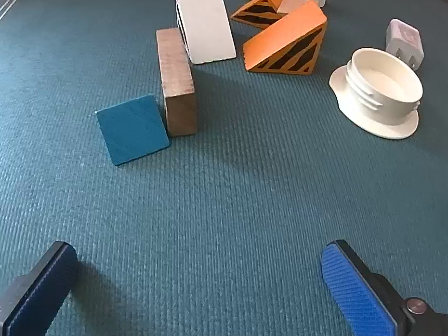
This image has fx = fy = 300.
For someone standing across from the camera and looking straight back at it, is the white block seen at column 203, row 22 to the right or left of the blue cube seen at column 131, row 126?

Left

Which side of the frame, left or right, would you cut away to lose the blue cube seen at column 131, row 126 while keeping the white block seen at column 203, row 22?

Left

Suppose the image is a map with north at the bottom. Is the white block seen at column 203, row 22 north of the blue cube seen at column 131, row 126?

No

